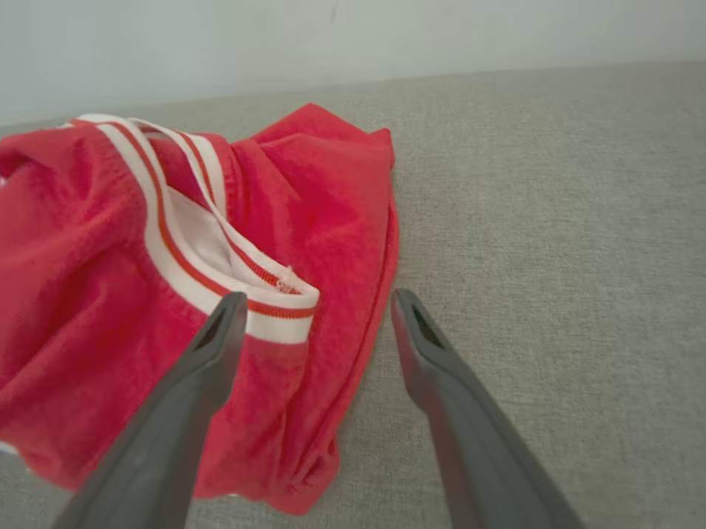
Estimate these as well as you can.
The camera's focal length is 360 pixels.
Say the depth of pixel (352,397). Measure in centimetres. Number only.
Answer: 14.7
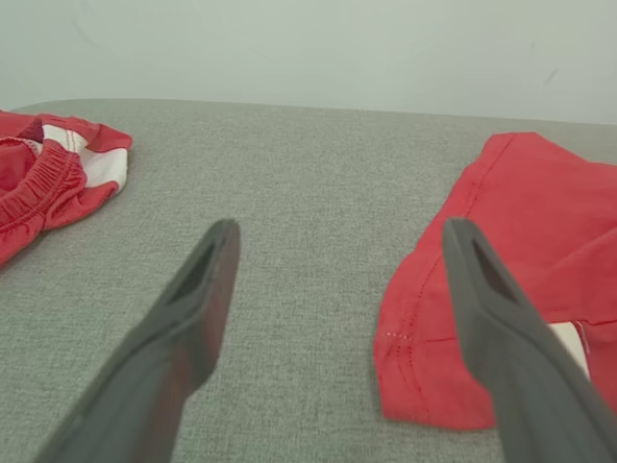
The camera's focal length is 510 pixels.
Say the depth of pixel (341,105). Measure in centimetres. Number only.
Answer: 65.3
